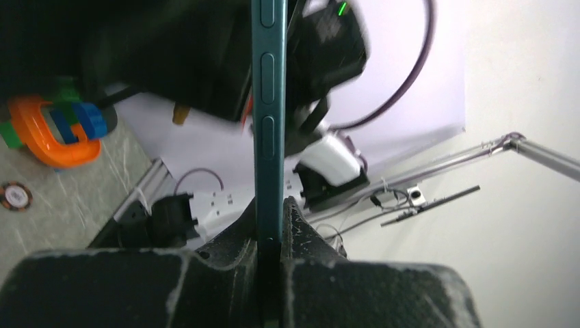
Query: What distance is the surface at (300, 76) from the camera at? In mm, please. A rough figure will do. Don't use digits.
Result: two hundred fifty-five millimetres
Query: How far does the camera sit from the surface at (478, 101)? In mm, please. A rough figure will do. Don't use digits.
Result: eight hundred seventy-six millimetres
Query: Between the surface at (314, 69) and the surface at (537, 66), which is further from where the shot was taken?
Result: the surface at (537, 66)
Query: How much further from the camera does the surface at (102, 213) appear to be than the surface at (275, 22)? In mm, please. A rough figure will do. Don't use digits.
Result: four hundred thirty-seven millimetres
Query: Camera-to-surface at (240, 249) range? In mm, please. A rough figure will do. Don't use digits.
Result: eighty-one millimetres
